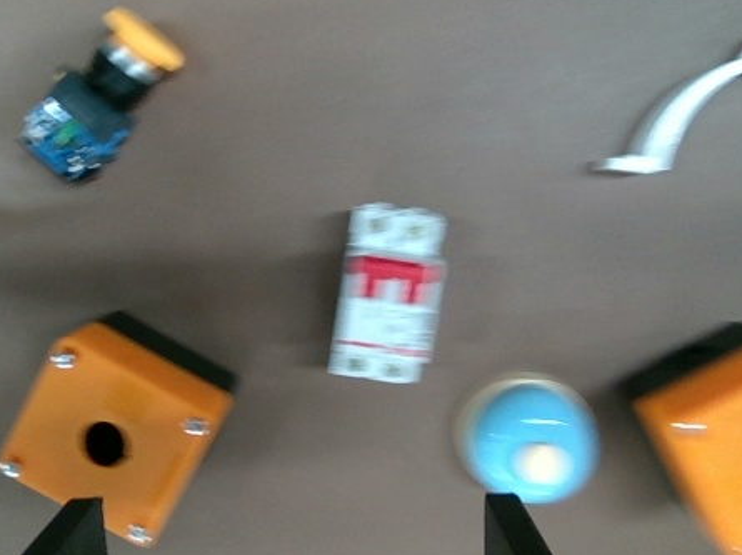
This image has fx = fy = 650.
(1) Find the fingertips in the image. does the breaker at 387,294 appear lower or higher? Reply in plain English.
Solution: The breaker at 387,294 is higher in the image.
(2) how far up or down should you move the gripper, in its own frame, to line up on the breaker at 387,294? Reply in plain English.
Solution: Looking through the wrist camera, the vertical separation between the gripper's forward line and the breaker at 387,294 is 3.9cm up.
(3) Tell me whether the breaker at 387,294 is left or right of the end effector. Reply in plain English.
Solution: Aligning the TCP with the breaker at 387,294 requires a shift to the right.
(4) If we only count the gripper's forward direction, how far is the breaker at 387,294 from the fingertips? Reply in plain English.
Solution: The axial distance from the jaws to the breaker at 387,294 is 10.5cm.
